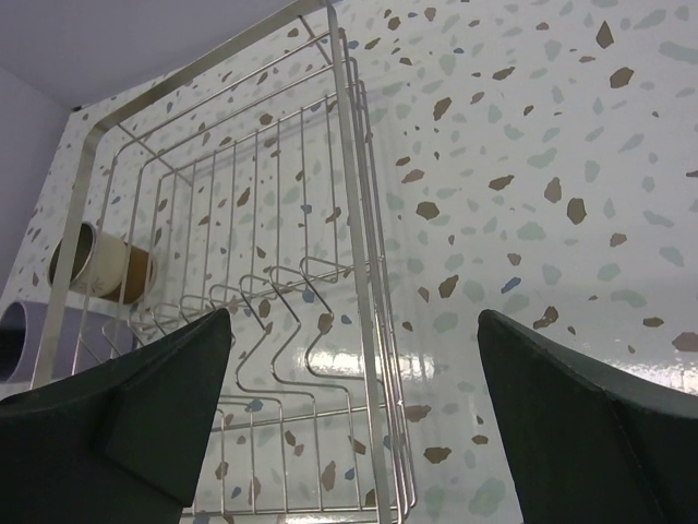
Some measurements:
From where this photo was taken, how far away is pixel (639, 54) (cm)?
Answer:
32.0 cm
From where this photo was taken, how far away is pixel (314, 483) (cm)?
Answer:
32.7 cm
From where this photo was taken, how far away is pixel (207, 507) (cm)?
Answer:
36.4 cm
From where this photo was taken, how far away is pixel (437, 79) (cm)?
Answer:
40.2 cm
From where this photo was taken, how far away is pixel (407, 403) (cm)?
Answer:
31.4 cm
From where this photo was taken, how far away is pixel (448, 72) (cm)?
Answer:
39.9 cm
